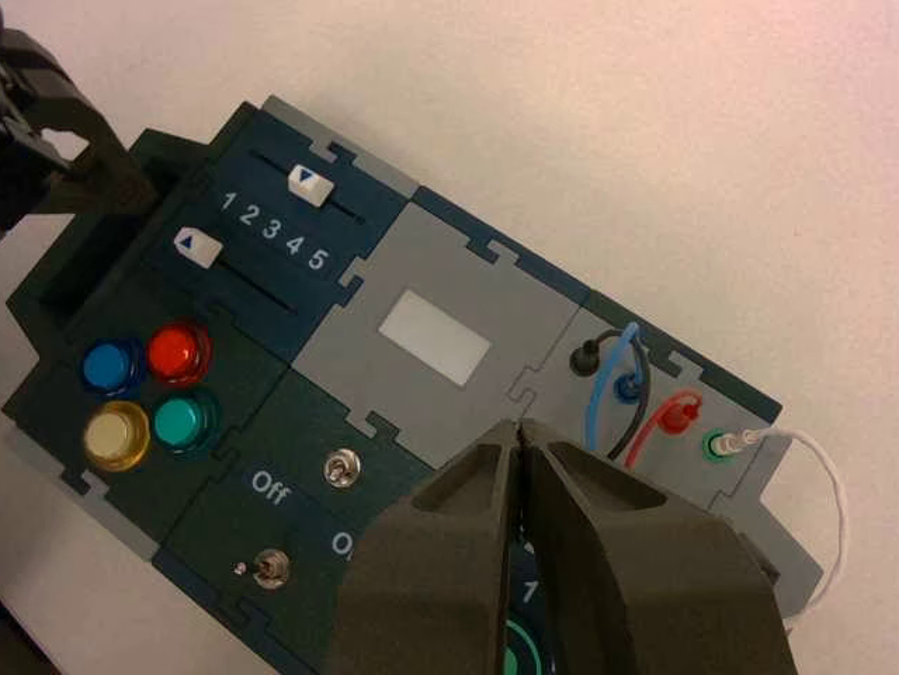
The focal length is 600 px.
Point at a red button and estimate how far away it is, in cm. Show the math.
Pixel: (180, 345)
Edges: (148, 354), (210, 354)
Size in pixels = 210 - 148 = 62 px
Physical size ~ 2.8 cm
Depth = focal length * physical size / size in pixels = 600 * 2.8 / 62 = 27.1 cm
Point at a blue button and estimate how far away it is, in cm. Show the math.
Pixel: (106, 359)
Edges: (106, 343), (106, 391)
Size in pixels = 391 - 343 = 48 px
Physical size ~ 2.3 cm
Depth = focal length * physical size / size in pixels = 600 * 2.3 / 48 = 28.8 cm
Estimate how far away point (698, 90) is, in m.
0.393
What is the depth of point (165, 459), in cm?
27.7
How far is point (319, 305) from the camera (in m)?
0.288
